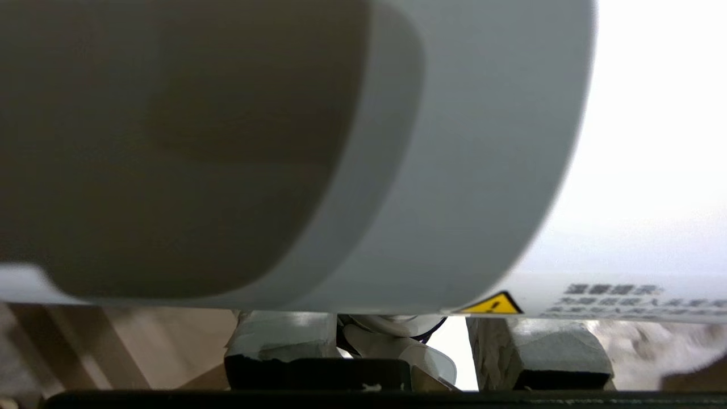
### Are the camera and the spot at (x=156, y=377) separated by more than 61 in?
No

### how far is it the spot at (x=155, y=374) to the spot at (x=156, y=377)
roughly 0.3 in

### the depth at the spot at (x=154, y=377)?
Maybe 30.0 in.

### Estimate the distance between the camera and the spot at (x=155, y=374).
It's 30.0 in away.

